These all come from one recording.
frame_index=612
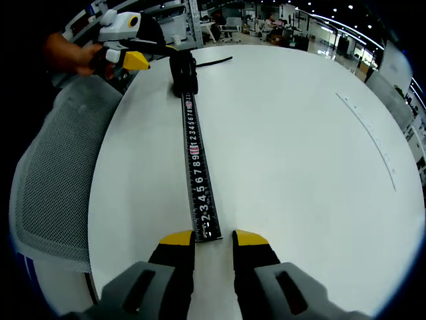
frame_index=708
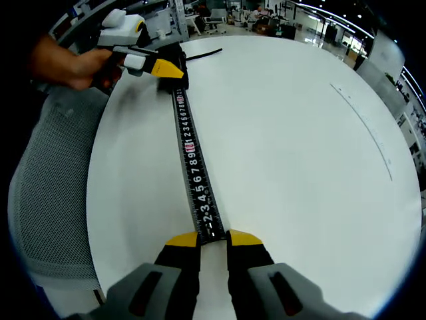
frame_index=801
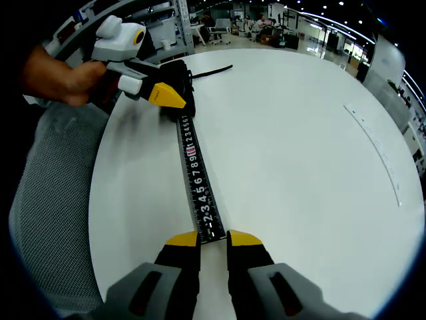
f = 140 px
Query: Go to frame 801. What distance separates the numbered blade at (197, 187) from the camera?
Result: 132 mm
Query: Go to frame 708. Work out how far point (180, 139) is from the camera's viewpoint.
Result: 167 mm
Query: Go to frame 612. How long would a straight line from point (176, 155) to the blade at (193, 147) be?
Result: 27 mm
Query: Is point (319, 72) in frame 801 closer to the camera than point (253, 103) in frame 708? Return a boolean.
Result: false
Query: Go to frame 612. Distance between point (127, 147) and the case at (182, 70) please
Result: 166 mm
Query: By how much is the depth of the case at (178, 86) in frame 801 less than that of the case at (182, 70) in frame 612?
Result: 33 mm
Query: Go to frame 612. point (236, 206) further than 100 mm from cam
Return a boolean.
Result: true
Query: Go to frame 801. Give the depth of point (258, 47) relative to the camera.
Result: 2720 mm
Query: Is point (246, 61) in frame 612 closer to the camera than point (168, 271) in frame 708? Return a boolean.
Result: false
